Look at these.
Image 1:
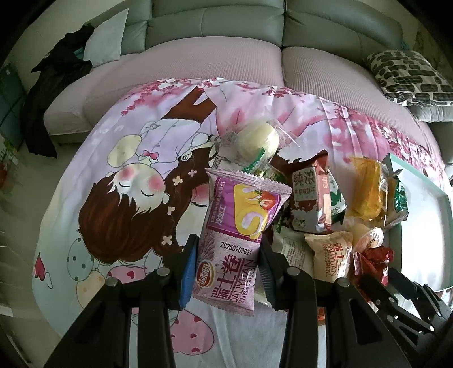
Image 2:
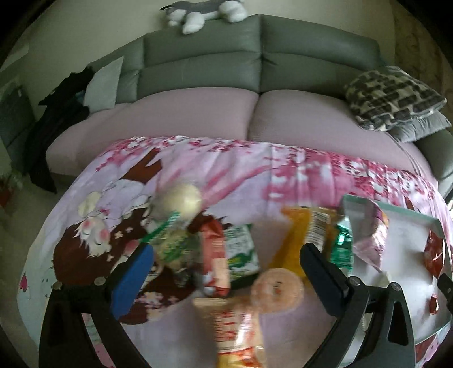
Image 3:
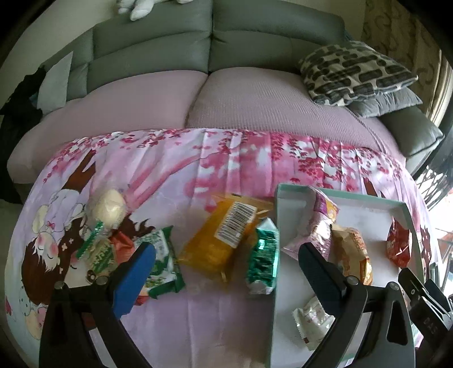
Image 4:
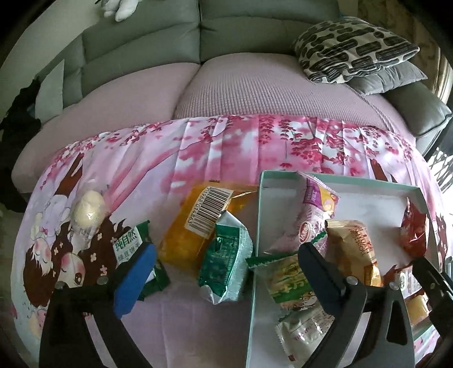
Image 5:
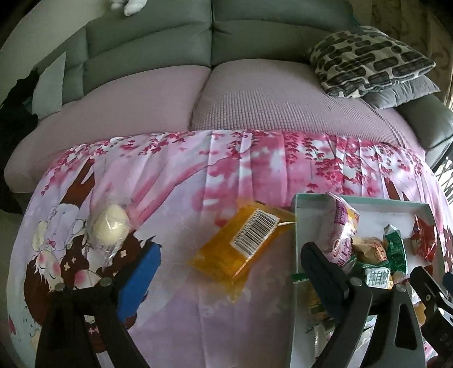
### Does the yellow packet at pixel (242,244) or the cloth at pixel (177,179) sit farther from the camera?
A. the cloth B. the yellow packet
A

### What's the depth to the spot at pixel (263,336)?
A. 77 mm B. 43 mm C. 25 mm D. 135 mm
D

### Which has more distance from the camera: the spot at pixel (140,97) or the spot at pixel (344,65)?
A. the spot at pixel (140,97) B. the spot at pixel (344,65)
A

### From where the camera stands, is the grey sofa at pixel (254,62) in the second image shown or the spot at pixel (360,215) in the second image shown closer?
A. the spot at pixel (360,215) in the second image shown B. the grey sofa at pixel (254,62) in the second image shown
A

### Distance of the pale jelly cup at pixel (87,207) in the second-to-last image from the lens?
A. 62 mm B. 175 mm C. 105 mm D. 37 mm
B

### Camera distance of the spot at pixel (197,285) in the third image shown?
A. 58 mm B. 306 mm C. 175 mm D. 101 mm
C

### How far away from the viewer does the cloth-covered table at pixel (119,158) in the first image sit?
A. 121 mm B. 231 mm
B

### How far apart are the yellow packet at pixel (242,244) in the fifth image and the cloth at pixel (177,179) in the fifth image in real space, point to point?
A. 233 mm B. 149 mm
B

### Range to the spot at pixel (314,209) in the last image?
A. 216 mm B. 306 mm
A

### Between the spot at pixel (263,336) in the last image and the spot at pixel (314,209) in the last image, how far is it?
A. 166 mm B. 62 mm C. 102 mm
A

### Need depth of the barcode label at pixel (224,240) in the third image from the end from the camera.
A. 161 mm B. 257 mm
A

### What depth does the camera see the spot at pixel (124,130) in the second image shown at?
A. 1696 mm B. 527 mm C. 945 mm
B

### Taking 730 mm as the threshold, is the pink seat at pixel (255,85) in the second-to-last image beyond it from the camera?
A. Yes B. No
B

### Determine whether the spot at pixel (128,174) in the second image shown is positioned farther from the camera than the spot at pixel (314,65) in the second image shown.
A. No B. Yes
A

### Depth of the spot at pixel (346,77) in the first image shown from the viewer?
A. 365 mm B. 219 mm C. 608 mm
A

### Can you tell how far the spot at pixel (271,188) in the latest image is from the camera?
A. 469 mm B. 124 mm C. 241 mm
C

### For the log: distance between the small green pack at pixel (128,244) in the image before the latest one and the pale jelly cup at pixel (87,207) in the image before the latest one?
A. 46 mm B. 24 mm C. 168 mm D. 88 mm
D

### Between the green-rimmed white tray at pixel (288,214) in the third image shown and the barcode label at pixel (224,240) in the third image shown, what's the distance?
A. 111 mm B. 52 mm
A

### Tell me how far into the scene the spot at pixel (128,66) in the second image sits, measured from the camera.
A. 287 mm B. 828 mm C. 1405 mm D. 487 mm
B

